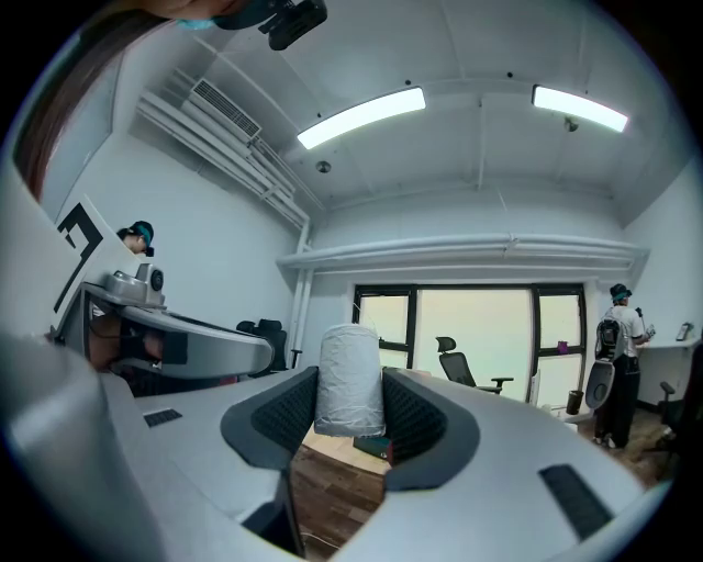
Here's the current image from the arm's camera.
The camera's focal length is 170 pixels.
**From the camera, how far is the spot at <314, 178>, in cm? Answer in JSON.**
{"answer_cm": 227.4}

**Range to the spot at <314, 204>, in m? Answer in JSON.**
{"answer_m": 2.705}

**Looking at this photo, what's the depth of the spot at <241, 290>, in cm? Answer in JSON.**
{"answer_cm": 190.3}

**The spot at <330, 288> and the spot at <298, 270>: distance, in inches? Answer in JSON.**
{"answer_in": 28.8}

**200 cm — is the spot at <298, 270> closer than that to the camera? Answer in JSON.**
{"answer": false}

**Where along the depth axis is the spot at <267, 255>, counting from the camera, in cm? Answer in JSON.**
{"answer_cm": 226.1}

